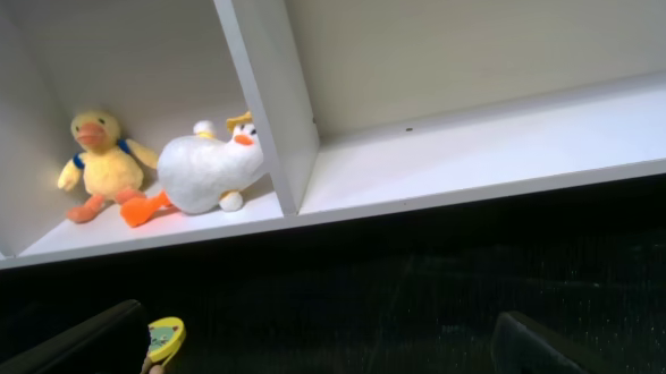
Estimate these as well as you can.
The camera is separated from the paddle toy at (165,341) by 32.7 centimetres.
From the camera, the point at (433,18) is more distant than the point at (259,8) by 10.8 centimetres.
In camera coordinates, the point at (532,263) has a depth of 32.9 centimetres.
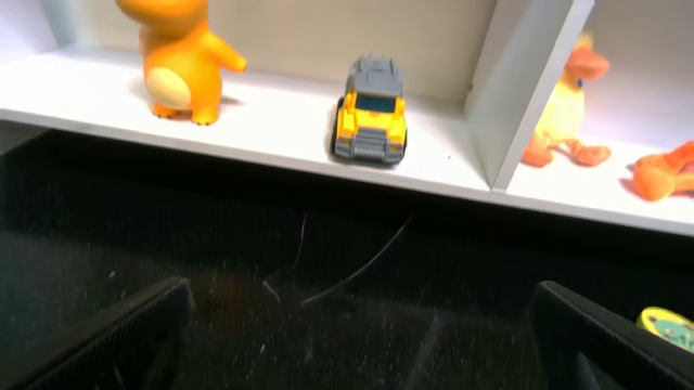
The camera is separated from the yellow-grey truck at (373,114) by 28.1 centimetres.
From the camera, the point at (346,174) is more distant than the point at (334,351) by 4.1 centimetres.
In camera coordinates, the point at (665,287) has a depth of 34.5 centimetres.
